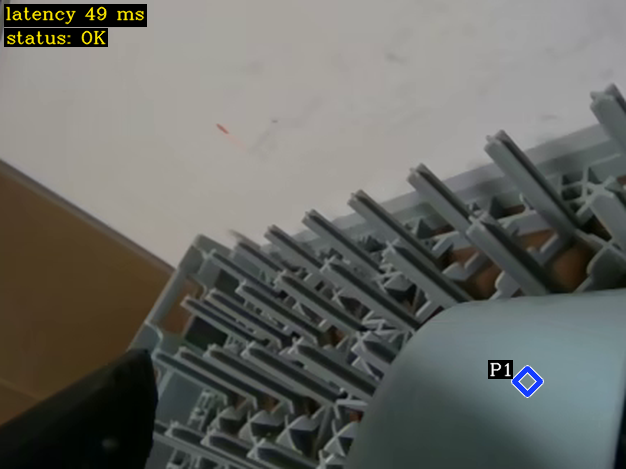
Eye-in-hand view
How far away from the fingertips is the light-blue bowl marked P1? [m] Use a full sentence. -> The distance from the fingertips to the light-blue bowl marked P1 is 0.036 meters.
